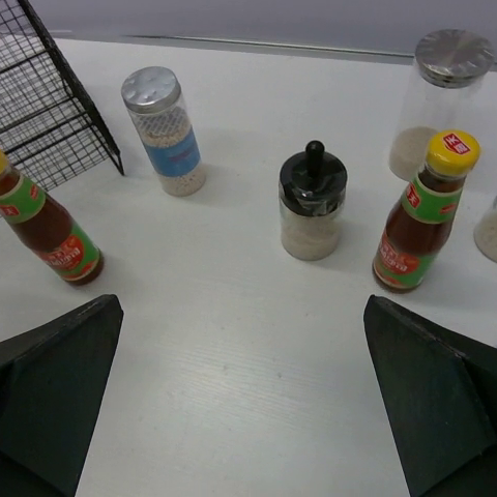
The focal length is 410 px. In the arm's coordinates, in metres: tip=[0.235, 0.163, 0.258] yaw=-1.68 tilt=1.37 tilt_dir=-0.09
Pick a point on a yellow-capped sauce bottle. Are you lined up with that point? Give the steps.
Yellow-capped sauce bottle: pixel (41, 223)
Where the gripper would land if it went straight down: (276, 409)
Offset right in the picture ≈ -0.202 m
Offset up in the picture ≈ 0.146 m
Picture right, in the arm's axes = (cos(yaw), sin(yaw)) = (cos(-1.68), sin(-1.68)) = (-0.109, -0.994)
Picture up, in the arm's axes = (-sin(yaw), cos(yaw)) = (0.994, -0.109)
Move = offset right * picture right + offset up * picture up = -0.202 * (-0.109, -0.994) + 0.146 * (0.994, -0.109) = (0.167, 0.185) m
Target = tip + move = (0.235, 0.163) + (0.167, 0.185) = (0.402, 0.348) m
Distance to move = sqrt(0.167^2 + 0.185^2) = 0.249 m
Lined up (within 0.02 m)? 0.249 >= 0.02, so no
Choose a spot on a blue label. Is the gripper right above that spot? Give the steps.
Blue label: pixel (173, 161)
Where the gripper would land if it went straight down: (276, 409)
Offset right in the picture ≈ -0.101 m
Offset up in the picture ≈ 0.251 m
Picture right, in the arm's axes = (cos(yaw), sin(yaw)) = (cos(-1.68), sin(-1.68)) = (-0.109, -0.994)
Picture up, in the arm's axes = (-sin(yaw), cos(yaw)) = (0.994, -0.109)
Move = offset right * picture right + offset up * picture up = -0.101 * (-0.109, -0.994) + 0.251 * (0.994, -0.109) = (0.261, 0.073) m
Target = tip + move = (0.235, 0.163) + (0.261, 0.073) = (0.496, 0.236) m
Distance to move = sqrt(0.261^2 + 0.073^2) = 0.271 m
Lined up (within 0.02 m)? 0.271 >= 0.02, so no
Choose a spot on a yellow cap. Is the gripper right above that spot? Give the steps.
Yellow cap: pixel (454, 150)
Where the gripper would land if it went straight down: (276, 409)
Offset right in the picture ≈ 0.131 m
Offset up in the picture ≈ 0.132 m
Picture right, in the arm's axes = (cos(yaw), sin(yaw)) = (cos(-1.68), sin(-1.68)) = (-0.109, -0.994)
Picture up, in the arm's axes = (-sin(yaw), cos(yaw)) = (0.994, -0.109)
Move = offset right * picture right + offset up * picture up = 0.131 * (-0.109, -0.994) + 0.132 * (0.994, -0.109) = (0.117, -0.145) m
Target = tip + move = (0.235, 0.163) + (0.117, -0.145) = (0.352, 0.018) m
Distance to move = sqrt(0.117^2 + (-0.145)^2) = 0.186 m
Lined up (within 0.02 m)? 0.186 >= 0.02, so no
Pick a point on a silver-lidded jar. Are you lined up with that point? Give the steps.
Silver-lidded jar: pixel (152, 95)
Where the gripper would land if it went straight down: (276, 409)
Offset right in the picture ≈ -0.100 m
Offset up in the picture ≈ 0.264 m
Picture right, in the arm's axes = (cos(yaw), sin(yaw)) = (cos(-1.68), sin(-1.68)) = (-0.109, -0.994)
Picture up, in the arm's axes = (-sin(yaw), cos(yaw)) = (0.994, -0.109)
Move = offset right * picture right + offset up * picture up = -0.100 * (-0.109, -0.994) + 0.264 * (0.994, -0.109) = (0.273, 0.071) m
Target = tip + move = (0.235, 0.163) + (0.273, 0.071) = (0.508, 0.234) m
Distance to move = sqrt(0.273^2 + 0.071^2) = 0.282 m
Lined up (within 0.02 m)? 0.282 >= 0.02, so no
